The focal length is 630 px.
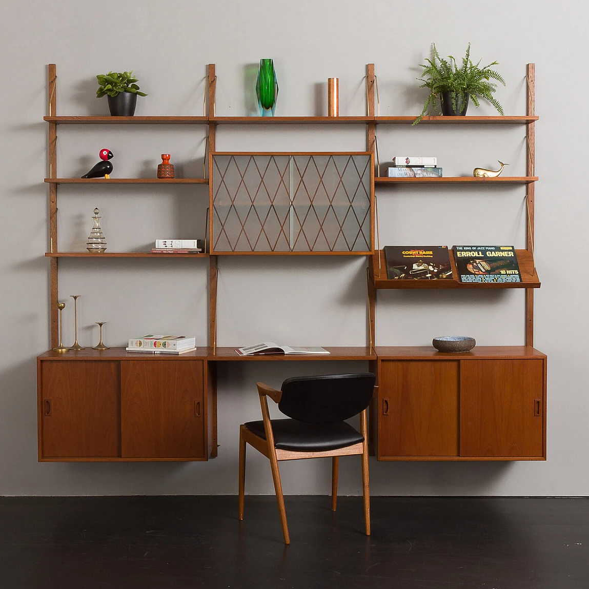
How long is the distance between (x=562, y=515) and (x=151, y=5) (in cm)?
366

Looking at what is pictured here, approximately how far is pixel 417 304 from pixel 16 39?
9.18 feet

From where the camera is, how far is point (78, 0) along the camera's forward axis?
366 cm

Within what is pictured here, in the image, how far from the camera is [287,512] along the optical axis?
3.44m

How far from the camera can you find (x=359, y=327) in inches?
147

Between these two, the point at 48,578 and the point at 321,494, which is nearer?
the point at 48,578

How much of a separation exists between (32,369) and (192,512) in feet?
4.18

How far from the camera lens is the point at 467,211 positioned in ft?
12.2

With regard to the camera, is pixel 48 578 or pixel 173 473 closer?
pixel 48 578

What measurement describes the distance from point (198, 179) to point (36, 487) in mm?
2045

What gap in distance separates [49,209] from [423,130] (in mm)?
2220

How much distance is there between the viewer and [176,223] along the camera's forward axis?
3712mm

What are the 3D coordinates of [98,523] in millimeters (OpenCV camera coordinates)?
(-1025, 1195, 3316)

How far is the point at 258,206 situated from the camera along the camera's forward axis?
3494 mm

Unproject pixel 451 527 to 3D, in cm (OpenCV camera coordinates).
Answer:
(80, 119, 327)

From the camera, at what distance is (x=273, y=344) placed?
11.6 ft

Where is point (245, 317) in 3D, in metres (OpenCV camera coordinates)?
(-0.29, 0.13, 3.73)

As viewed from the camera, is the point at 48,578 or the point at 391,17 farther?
the point at 391,17

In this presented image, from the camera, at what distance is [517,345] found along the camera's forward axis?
147 inches

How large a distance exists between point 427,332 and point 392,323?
0.71 ft

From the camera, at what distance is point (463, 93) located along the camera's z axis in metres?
3.54
